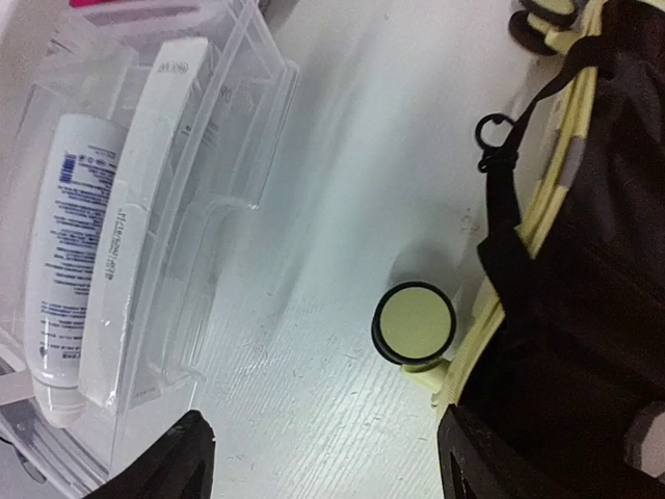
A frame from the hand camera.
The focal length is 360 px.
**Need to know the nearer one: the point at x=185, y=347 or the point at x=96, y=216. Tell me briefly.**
The point at x=96, y=216, it seems.

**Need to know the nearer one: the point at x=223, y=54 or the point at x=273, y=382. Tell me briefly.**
The point at x=223, y=54, it seems.

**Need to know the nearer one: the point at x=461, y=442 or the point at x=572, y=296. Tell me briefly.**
The point at x=461, y=442, it seems.

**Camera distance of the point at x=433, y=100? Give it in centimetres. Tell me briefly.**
Approximately 27.2 cm.

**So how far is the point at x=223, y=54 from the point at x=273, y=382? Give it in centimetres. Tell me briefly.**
Close to 24.8 cm.

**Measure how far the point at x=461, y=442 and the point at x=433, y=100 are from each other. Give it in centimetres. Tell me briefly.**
Estimated: 26.6 cm.

